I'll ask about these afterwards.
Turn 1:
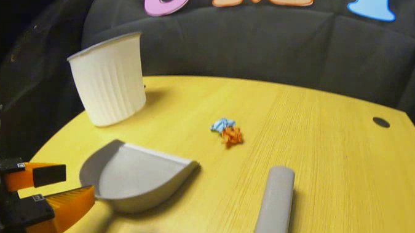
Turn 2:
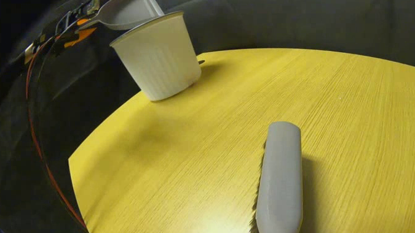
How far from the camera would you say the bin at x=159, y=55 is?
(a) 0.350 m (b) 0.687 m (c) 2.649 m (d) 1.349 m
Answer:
a
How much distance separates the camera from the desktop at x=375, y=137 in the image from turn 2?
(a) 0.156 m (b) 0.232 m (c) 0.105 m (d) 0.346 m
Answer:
a
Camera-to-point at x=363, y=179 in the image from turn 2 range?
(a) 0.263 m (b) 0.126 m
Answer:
b
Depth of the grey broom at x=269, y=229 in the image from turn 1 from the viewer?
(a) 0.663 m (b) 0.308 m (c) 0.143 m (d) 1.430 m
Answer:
c
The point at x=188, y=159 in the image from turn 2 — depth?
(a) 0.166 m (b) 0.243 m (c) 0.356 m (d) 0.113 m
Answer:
b
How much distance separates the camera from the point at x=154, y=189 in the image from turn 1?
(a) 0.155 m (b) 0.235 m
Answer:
b
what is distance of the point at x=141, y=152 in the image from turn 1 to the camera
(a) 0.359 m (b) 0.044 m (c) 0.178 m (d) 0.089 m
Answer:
a
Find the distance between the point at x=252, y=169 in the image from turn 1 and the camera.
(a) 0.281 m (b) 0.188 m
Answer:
a
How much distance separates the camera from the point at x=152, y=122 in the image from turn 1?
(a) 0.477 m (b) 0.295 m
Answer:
a
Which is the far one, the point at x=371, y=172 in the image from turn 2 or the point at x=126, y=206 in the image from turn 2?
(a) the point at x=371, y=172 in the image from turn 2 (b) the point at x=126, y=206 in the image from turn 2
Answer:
b
